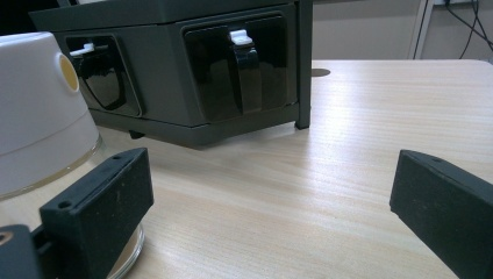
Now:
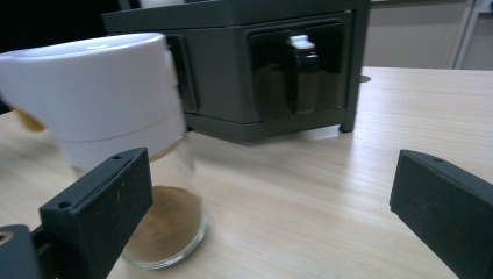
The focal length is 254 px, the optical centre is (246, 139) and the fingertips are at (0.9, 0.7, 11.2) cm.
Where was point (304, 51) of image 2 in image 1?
[243, 48]
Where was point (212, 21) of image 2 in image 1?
[145, 18]
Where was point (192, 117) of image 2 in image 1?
[141, 123]
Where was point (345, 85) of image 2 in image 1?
[296, 80]
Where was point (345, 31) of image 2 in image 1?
[288, 25]
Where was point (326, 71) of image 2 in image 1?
[272, 66]
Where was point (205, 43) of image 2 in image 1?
[141, 42]
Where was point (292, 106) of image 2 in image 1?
[239, 105]
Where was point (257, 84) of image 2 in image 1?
[200, 83]
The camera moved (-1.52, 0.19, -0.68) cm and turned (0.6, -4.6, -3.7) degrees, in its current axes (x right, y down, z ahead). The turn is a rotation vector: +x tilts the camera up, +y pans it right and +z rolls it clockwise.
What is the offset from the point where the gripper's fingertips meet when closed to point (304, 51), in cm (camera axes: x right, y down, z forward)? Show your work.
In image 1: (243, 48)
Lens distortion: small
Without the rotation = (243, 48) rotated by (-0.6, 4.6, 3.7) degrees = (269, 51)
Disparity in x = 269 - 304 = -35 px
Pixels from centre = 269 - 246 = 23 px
Depth = (focal length * move right - pixels from centre * move ahead) / disparity = (254 * (-1.52) - 23 * (-0.68)) / (-35) = (-386.08 - (-15.64)) / (-35) = -370.44 / (-35) = 10.6 cm
Right of the camera = (x - centre x) * depth / focal length = (304 - 246) * 10.6 / 254 = 2.4 cm
Down from the camera = (y - centre y) * depth / focal length = (51 - 139) * 10.6 / 254 = -3.7 cm
From the fingertips = (right, down, depth) - fingertips = (2.4, -3.7, 10.6) - (0.9, 0.7, 11.2) = (1.5, -4.4, -0.6) cm
Between the fingers? no
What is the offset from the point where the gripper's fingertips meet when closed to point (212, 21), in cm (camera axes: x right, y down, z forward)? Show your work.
In image 1: (145, 18)
Lens distortion: small
Without the rotation = (145, 18) rotated by (-0.6, 4.6, 3.7) degrees = (176, 19)
Disparity in x = 176 - 212 = -36 px
Pixels from centre = 176 - 246 = -70 px
Depth = (focal length * move right - pixels from centre * move ahead) / disparity = (254 * (-1.52) - (-70) * (-0.68)) / (-36) = (-386.08 - 47.6) / (-36) = -433.68 / (-36) = 12.0 cm
Right of the camera = (x - centre x) * depth / focal length = (212 - 246) * 12.0 / 254 = -1.6 cm
Down from the camera = (y - centre y) * depth / focal length = (21 - 139) * 12.0 / 254 = -5.6 cm
From the fingertips = (right, down, depth) - fingertips = (-1.6, -5.6, 12.0) - (0.9, 0.7, 11.2) = (-2.5, -6.3, 0.8) cm
Between the fingers? no
